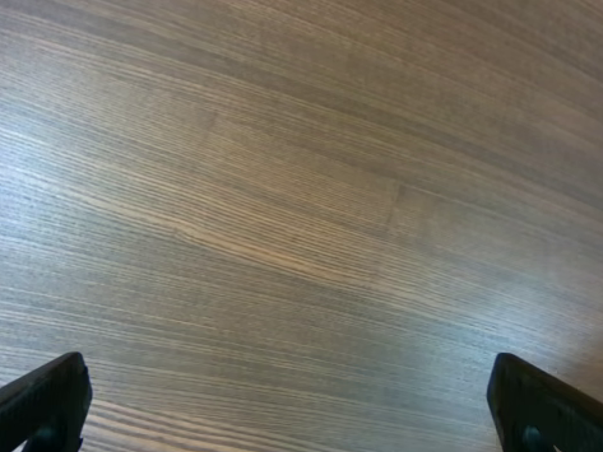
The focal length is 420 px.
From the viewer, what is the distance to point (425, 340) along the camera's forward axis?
1.158 feet

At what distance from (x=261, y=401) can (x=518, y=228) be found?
0.279 m

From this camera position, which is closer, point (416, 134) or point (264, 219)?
point (264, 219)

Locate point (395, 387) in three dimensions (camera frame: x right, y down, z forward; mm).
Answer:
(78, 134, 342)

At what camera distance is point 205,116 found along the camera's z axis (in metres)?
0.315

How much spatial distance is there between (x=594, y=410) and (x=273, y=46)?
0.329m

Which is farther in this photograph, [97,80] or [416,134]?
[416,134]

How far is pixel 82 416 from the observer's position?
0.301 feet

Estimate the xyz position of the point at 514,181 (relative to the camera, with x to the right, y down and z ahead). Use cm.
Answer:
(20.1, -4.2, 39.4)

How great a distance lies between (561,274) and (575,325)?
51mm

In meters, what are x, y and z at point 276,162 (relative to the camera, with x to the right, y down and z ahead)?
(-0.020, -0.050, 0.328)

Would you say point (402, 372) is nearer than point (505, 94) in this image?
Yes

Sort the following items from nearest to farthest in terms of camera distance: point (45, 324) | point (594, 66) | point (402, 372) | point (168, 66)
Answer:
point (45, 324)
point (168, 66)
point (402, 372)
point (594, 66)

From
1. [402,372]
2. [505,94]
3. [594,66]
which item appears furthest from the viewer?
[594,66]

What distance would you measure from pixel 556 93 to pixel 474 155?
0.407ft

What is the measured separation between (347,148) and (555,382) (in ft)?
0.939

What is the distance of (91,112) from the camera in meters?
0.291

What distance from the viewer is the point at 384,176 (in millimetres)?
355

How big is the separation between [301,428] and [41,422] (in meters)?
0.272

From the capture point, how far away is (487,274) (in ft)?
1.237

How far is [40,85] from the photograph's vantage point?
28.3cm

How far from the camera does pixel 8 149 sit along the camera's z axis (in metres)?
0.274

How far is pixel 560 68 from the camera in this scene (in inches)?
16.63
